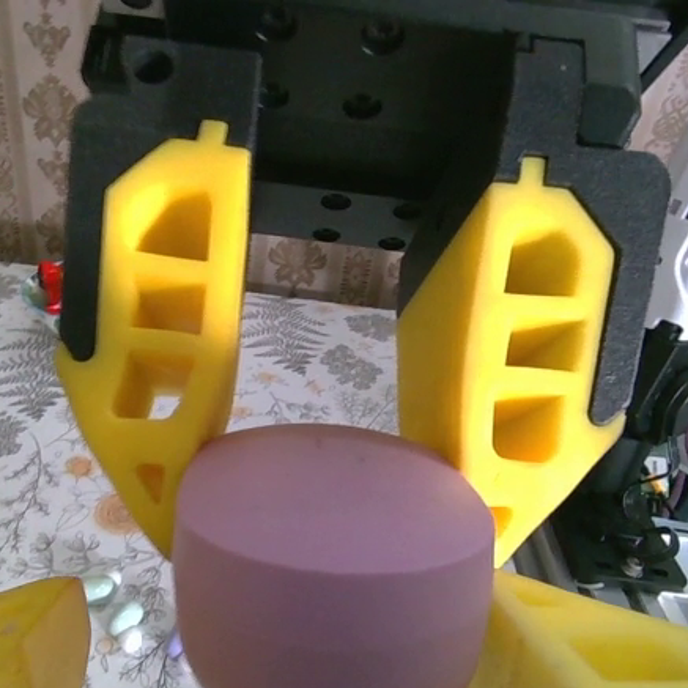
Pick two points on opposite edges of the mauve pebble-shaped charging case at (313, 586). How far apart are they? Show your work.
Physical size ≈ 3.6 cm
Edges: (175, 577), (490, 598)
Size in pixels = √((490 − 175)² + (598 − 577)²) = 316 px
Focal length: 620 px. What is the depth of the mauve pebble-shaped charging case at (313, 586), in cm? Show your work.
Distance = focal length × physical size / size in pixels = 620 × 3.6 / 316 = 7.1 cm
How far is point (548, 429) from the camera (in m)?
0.094
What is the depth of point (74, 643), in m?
0.088
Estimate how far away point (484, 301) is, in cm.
8.8
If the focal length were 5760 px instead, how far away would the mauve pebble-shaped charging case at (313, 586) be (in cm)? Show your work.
Distance = focal length × physical size / size in pixels = 5760 × 3.6 / 316 = 65.6 cm
